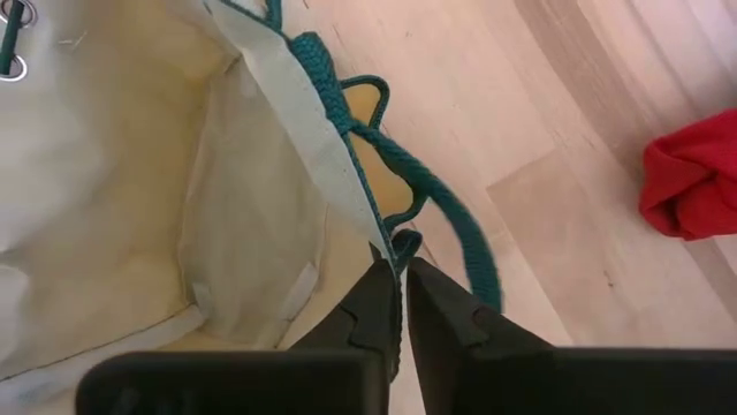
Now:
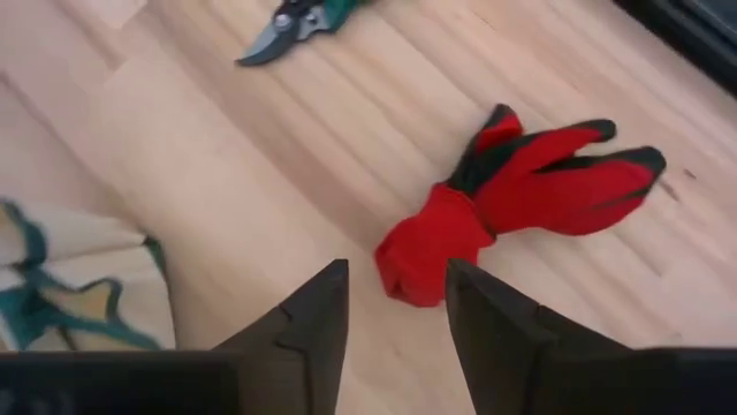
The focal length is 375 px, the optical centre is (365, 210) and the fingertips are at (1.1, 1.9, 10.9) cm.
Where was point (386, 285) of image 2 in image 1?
[646, 196]
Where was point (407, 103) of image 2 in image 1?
out of view
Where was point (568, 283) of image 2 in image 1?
out of view
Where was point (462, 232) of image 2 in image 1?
out of view
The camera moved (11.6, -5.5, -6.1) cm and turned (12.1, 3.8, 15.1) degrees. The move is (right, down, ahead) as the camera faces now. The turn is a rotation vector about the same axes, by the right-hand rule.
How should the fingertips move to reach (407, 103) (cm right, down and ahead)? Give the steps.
Same point in image 1: out of view, so can't triangulate
Depth ≈ 28.9 cm
Right of the camera = (x - centre x) · depth / focal length = (407 - 365) · 28.9 / 375 = 3.2 cm
Down from the camera = (y - centre y) · depth / focal length = (103 - 210) · 28.9 / 375 = -8.2 cm
Offset = (right, down, depth) - fingertips = (3.2, -8.2, 28.9) - (1.1, 1.9, 10.9) = (2.1, -10.1, 18.0) cm
Between the fingers? no
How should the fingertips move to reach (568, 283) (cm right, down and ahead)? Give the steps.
Same point in image 1: out of view, so can't triangulate
Depth ≈ 26.7 cm
Right of the camera = (x - centre x) · depth / focal length = (568 - 365) · 26.7 / 375 = 14.5 cm
Down from the camera = (y - centre y) · depth / focal length = (283 - 210) · 26.7 / 375 = 5.2 cm
Offset = (right, down, depth) - fingertips = (14.5, 5.2, 26.7) - (1.1, 1.9, 10.9) = (13.4, 3.3, 15.8) cm
Between the fingers? no
